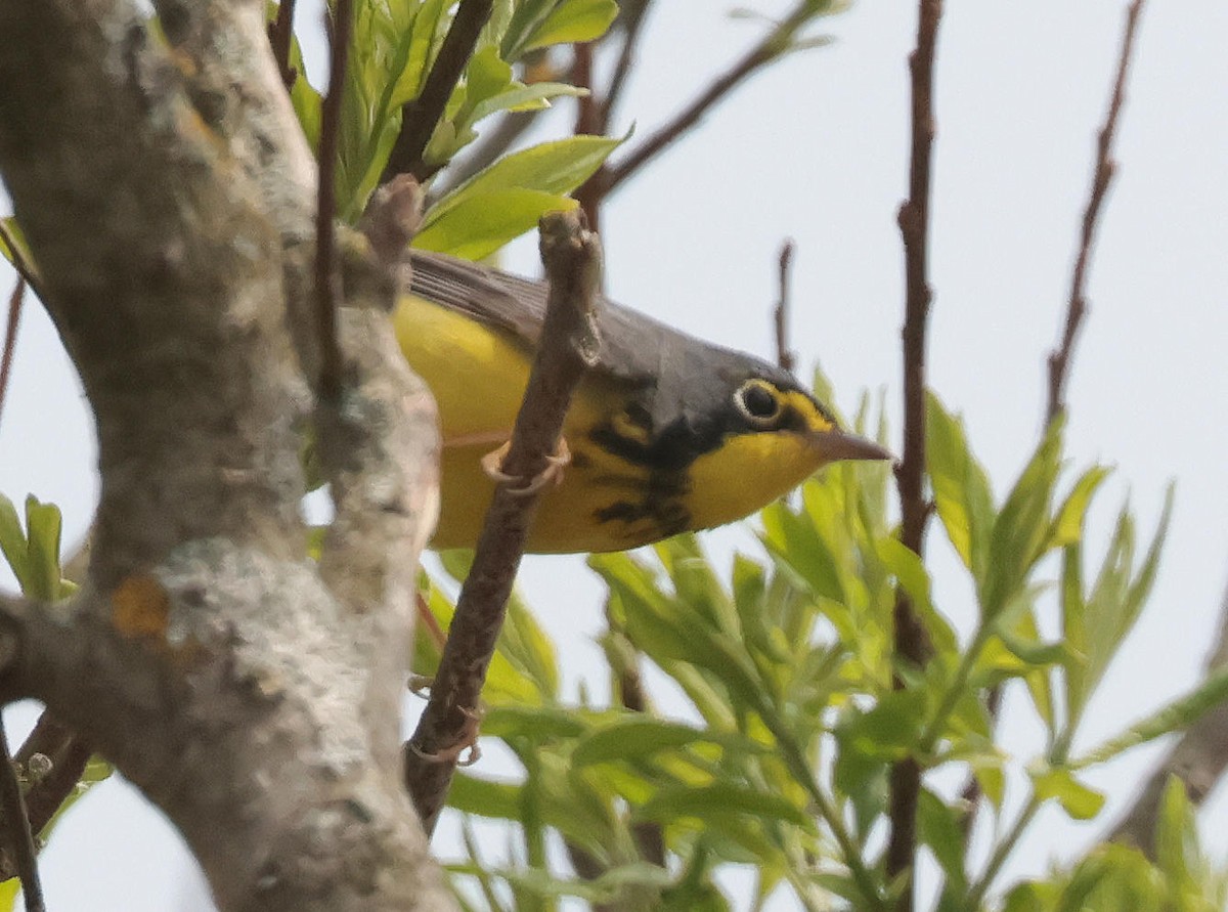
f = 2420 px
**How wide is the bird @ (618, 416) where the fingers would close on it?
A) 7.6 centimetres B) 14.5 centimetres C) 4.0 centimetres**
C) 4.0 centimetres

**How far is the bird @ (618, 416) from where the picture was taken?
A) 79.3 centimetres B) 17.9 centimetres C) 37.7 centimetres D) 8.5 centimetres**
C) 37.7 centimetres

